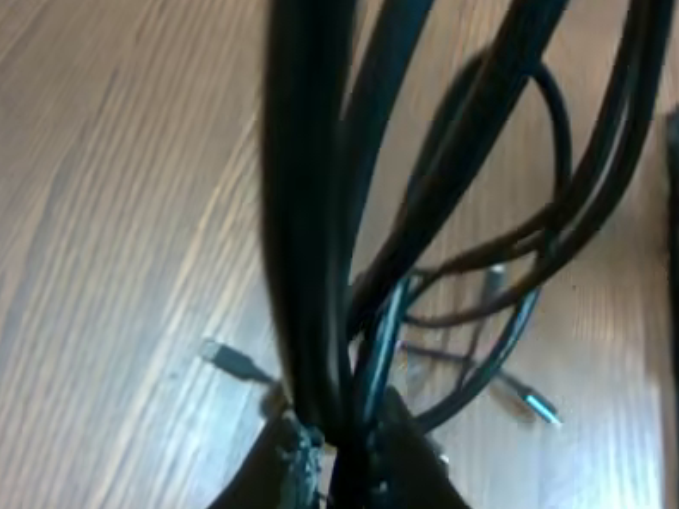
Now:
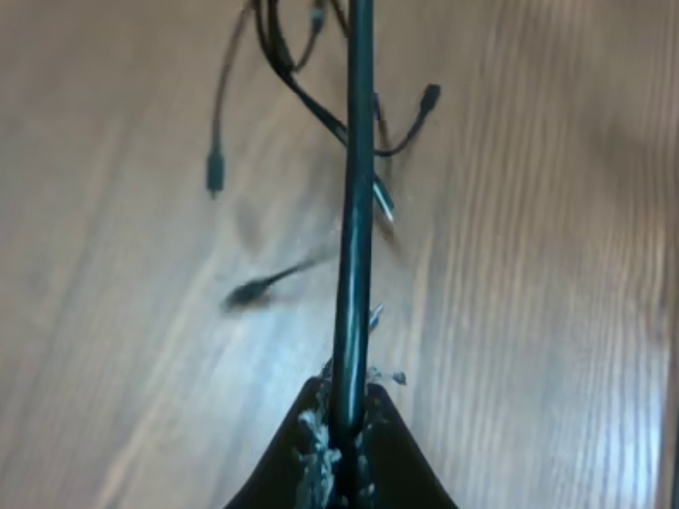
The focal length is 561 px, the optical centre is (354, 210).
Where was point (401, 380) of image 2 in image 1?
hidden
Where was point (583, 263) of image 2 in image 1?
[566, 333]
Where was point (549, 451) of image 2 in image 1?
out of view
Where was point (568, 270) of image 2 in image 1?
[551, 342]
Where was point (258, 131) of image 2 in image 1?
[208, 201]
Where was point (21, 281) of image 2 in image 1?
out of view
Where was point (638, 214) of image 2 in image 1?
[614, 276]
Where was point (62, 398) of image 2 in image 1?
out of view
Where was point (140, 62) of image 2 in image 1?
[66, 125]
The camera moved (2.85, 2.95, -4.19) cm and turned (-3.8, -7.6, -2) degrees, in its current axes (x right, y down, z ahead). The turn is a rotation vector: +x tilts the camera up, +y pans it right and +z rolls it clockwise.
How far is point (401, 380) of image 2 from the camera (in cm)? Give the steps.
Match in image 1: hidden, so can't triangulate
Depth by eye ≈ 40.3 cm
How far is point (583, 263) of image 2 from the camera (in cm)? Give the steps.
Match in image 1: (566, 333)
Lens distortion: small
Corrected for the turn = (566, 333) rotated by (3.8, 7.6, 2) degrees = (648, 310)
Parallax in x = 648 - 583 = 65 px
Pixels from centre = 648 - 354 = 294 px
Depth = (focal length · move right - pixels from centre · move ahead) / parallax = (561 · 2.85 - 294 · (-4.19)) / 65 = (1598.85 - (-1231.86)) / 65 = 2830.71 / 65 = 43.5 cm
